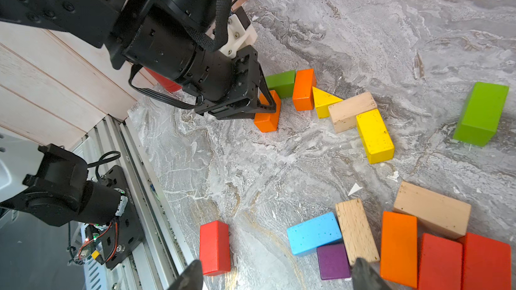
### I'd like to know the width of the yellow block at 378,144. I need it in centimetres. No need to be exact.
Probably around 3 centimetres.

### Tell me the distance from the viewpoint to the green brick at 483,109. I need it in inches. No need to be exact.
It's 9 inches away.

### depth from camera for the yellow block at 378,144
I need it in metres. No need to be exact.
Maybe 0.26 metres.

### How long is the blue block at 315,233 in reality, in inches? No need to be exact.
Around 2 inches, longest side.

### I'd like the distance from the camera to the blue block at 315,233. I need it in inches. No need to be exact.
It's about 9 inches away.

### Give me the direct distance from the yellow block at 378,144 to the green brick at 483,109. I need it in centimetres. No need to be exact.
Somewhere around 11 centimetres.

